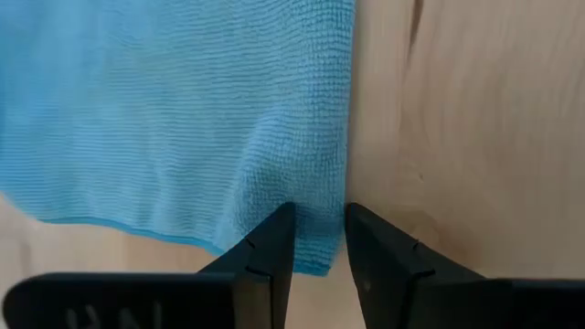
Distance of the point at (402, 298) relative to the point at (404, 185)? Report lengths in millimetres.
The distance is about 45 mm.
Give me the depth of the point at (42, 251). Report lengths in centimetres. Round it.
Looks like 20 cm.
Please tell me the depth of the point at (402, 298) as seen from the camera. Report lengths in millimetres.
Looks like 65 mm.
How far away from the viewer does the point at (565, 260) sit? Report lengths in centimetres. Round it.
That's 9 cm.
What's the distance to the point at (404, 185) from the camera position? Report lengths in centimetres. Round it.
Maybe 10 cm.
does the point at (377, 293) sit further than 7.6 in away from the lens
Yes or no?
No
